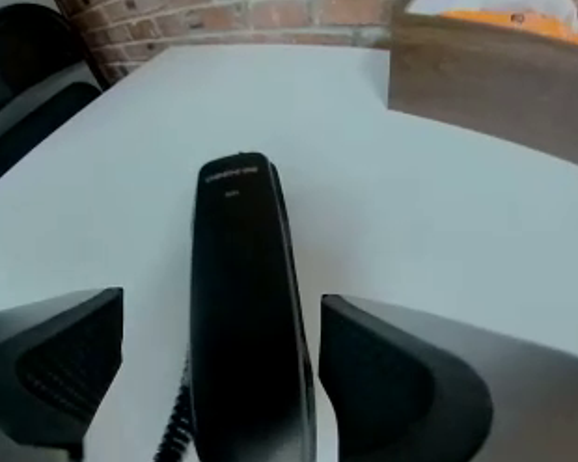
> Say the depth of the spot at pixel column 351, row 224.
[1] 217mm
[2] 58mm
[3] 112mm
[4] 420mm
[1] 217mm
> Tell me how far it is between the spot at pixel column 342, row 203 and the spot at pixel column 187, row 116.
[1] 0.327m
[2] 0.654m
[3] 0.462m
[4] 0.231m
[4] 0.231m
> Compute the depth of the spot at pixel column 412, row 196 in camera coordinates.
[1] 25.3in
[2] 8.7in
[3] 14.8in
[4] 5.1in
[2] 8.7in
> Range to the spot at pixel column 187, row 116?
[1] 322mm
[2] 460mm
[1] 322mm
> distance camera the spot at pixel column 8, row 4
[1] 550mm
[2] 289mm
[2] 289mm
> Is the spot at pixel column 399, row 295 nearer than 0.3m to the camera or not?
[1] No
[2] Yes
[2] Yes
